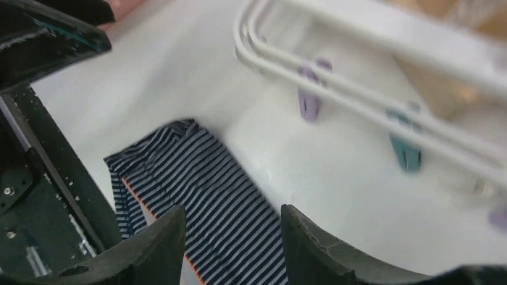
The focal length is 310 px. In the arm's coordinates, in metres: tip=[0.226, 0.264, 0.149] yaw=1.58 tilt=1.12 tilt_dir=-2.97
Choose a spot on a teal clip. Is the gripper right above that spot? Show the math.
Teal clip: at (408, 153)
Where the gripper would land: (283, 224)
Offset right in the image ≈ 0.102 m
Offset up in the image ≈ 0.051 m
Image right, in the arm's axes = (cos(yaw), sin(yaw)) = (cos(1.58), sin(1.58)) = (-0.009, 1.000)
Image up, in the arm's axes = (-sin(yaw), cos(yaw)) = (-1.000, -0.009)
Move = offset right × image right + offset up × image up = 0.102 × (-0.009, 1.000) + 0.051 × (-1.000, -0.009) = (-0.052, 0.102) m
New position = tip + move = (0.226, 0.264) + (-0.052, 0.102) = (0.174, 0.366) m
Distance to move = √((-0.052)² + 0.102²) = 0.114 m
Lined up (within 0.02 m)? 0.114 ≥ 0.02, so no
